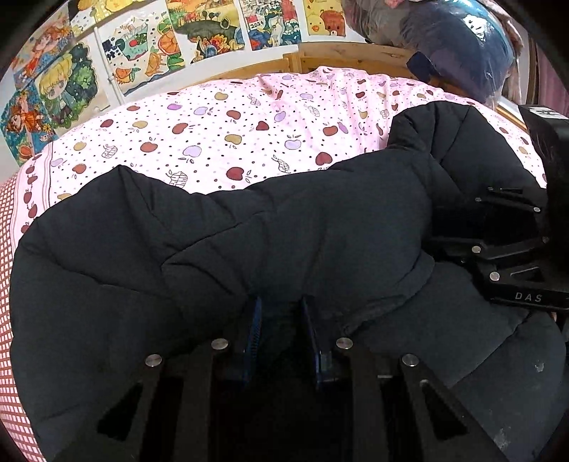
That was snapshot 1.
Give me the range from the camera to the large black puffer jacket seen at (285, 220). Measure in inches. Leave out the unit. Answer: 5.7
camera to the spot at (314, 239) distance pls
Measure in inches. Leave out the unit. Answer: 5.5
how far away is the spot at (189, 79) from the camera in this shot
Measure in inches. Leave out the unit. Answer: 23.0
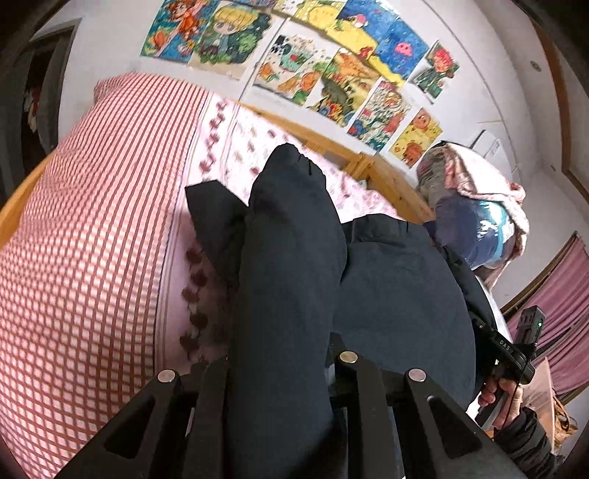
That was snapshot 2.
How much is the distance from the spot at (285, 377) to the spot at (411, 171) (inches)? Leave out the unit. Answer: 62.5
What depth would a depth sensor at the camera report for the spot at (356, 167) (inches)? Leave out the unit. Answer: 44.5
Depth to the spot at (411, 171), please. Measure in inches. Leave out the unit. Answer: 50.9
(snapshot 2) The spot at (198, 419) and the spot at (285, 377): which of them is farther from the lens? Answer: spot at (285, 377)
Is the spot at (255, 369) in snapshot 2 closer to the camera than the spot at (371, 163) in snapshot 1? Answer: yes
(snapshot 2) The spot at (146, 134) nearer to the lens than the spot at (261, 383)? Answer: no
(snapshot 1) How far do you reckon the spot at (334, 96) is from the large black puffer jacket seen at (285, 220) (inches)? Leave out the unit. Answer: 10.1
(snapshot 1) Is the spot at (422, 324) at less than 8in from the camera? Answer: yes
